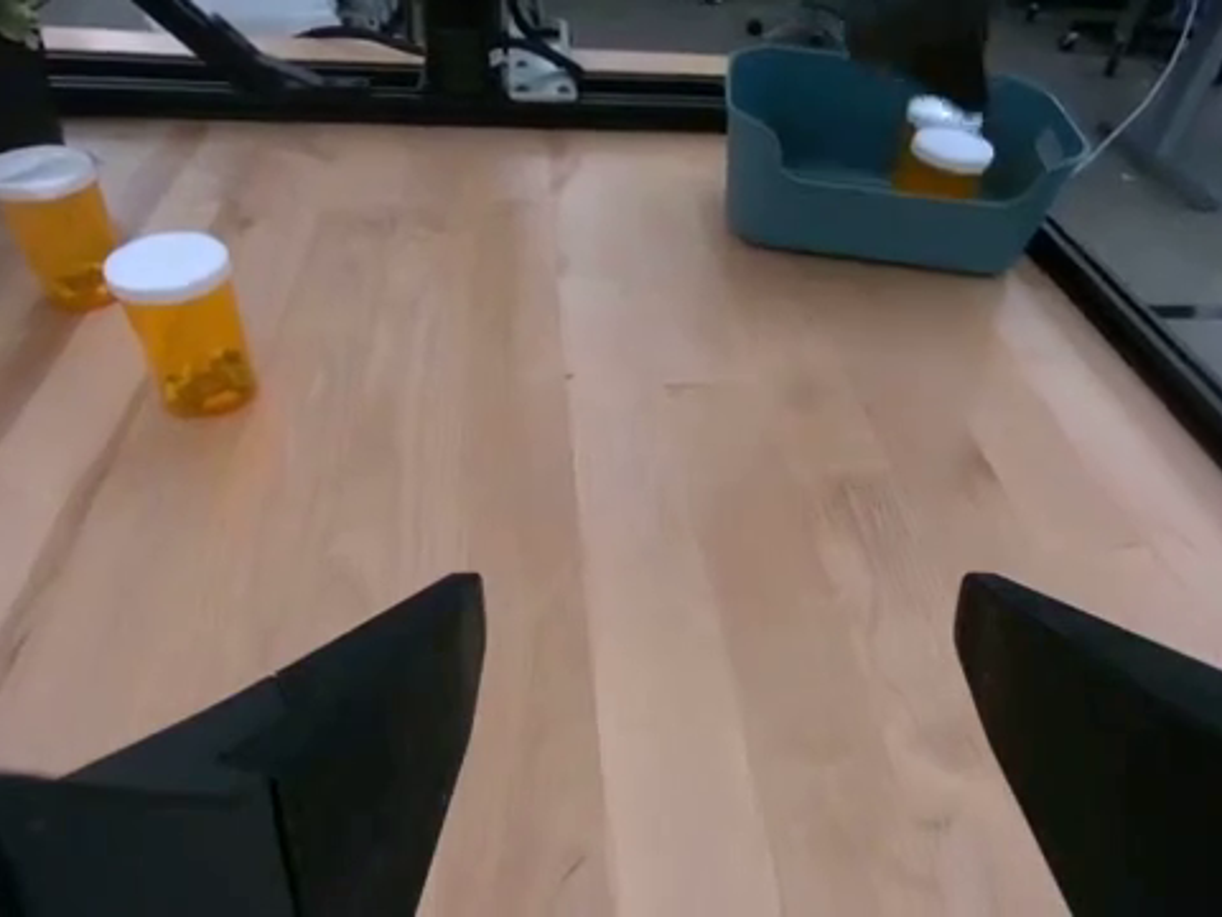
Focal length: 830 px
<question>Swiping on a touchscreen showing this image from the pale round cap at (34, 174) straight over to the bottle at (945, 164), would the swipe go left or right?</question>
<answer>Right.</answer>
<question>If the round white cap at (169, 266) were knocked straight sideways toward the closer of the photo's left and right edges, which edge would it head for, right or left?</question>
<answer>Left.</answer>
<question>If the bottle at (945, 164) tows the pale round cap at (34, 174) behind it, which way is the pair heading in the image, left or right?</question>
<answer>Right.</answer>
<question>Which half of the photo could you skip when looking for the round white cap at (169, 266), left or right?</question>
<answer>Right.</answer>
